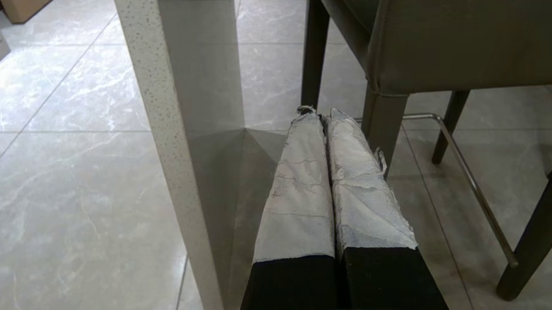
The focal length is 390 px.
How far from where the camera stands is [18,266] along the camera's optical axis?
875 millimetres

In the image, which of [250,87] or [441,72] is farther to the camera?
[250,87]

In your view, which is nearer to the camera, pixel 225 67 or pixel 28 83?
pixel 225 67

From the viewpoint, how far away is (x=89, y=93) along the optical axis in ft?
4.563

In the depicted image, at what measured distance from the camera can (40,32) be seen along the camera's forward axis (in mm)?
1775

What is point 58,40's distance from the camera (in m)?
1.722

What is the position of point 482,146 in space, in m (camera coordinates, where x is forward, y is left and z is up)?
(1.168, -0.637, 0.027)

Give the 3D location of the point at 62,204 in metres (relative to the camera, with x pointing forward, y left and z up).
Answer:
(1.005, 0.545, -0.127)

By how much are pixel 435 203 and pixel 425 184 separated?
70 mm

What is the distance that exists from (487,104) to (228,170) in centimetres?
99.0

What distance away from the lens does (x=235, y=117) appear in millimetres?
975

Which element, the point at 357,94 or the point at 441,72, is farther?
the point at 357,94

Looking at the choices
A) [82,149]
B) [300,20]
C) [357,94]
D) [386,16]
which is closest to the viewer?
[386,16]

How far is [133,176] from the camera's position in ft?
3.543

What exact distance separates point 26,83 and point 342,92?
117.1cm

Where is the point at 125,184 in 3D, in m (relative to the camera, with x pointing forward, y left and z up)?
(1.057, 0.406, -0.079)

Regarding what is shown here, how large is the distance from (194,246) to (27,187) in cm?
68.2

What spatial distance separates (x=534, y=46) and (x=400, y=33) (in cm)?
15.5

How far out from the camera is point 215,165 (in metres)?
0.680

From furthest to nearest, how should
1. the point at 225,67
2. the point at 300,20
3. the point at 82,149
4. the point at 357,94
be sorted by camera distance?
the point at 300,20
the point at 357,94
the point at 82,149
the point at 225,67

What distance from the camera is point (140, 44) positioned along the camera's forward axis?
39.2cm

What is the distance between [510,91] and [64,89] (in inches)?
64.36

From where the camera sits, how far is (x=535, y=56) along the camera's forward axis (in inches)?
16.29
